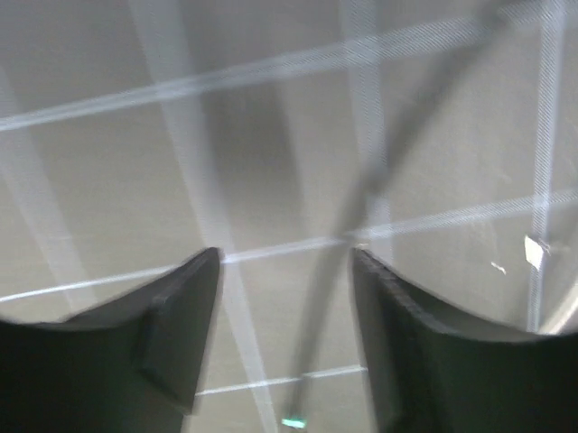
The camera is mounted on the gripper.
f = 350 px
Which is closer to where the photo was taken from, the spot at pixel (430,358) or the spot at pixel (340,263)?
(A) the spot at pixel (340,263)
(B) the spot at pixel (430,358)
B

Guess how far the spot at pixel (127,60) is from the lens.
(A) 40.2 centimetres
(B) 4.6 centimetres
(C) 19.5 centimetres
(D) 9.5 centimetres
C

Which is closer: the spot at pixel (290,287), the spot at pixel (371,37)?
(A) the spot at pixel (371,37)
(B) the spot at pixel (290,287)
A

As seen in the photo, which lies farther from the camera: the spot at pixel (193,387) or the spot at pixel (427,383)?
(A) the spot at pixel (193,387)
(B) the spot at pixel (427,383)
A

